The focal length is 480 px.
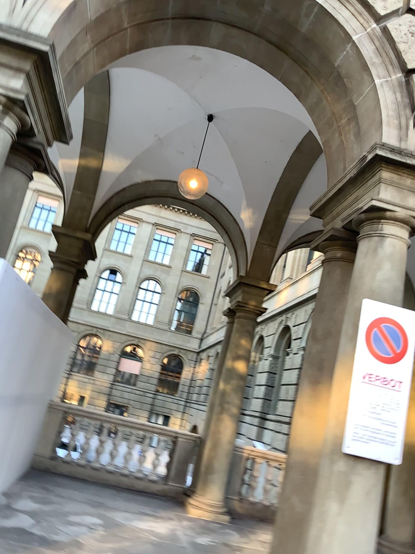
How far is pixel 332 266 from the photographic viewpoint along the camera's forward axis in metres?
3.98

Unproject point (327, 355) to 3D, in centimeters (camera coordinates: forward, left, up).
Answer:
(374, -93, -60)

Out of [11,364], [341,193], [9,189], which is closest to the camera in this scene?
[9,189]

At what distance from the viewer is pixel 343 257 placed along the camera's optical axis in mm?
3987

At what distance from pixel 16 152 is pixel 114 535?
3.68 m

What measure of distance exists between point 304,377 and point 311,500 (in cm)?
103

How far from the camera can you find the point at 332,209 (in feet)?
13.3

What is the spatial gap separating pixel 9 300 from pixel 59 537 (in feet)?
7.22

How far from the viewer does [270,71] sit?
487 cm

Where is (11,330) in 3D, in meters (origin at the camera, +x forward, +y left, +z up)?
(4.21, 1.70, -0.46)

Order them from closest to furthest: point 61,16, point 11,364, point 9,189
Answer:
1. point 61,16
2. point 9,189
3. point 11,364

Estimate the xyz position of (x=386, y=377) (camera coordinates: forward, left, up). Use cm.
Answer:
(321, -119, -67)

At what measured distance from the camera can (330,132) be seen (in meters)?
4.53

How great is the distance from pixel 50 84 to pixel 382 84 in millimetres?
2549

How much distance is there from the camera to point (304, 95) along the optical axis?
15.6ft

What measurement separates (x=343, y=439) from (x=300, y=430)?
2.58 feet

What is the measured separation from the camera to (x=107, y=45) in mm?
4308

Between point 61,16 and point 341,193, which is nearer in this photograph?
point 61,16

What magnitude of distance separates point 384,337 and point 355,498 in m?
1.04

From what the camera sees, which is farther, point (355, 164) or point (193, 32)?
point (193, 32)

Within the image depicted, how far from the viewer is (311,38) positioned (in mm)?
4140

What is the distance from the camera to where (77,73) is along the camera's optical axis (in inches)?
167
